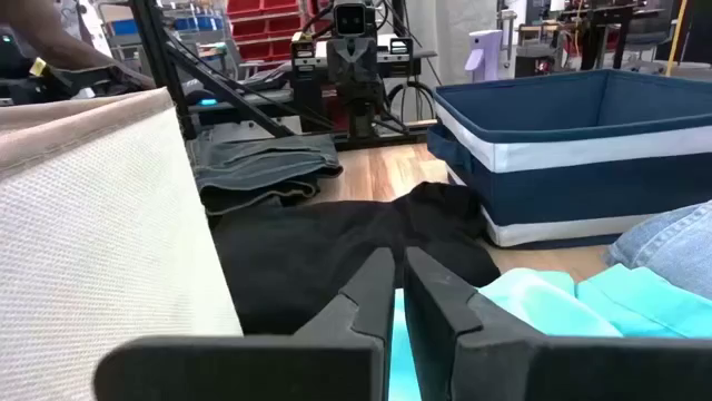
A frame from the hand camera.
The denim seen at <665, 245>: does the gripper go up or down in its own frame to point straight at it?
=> Down
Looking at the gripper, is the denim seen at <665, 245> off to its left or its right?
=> Right
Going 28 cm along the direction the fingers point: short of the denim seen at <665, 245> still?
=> No
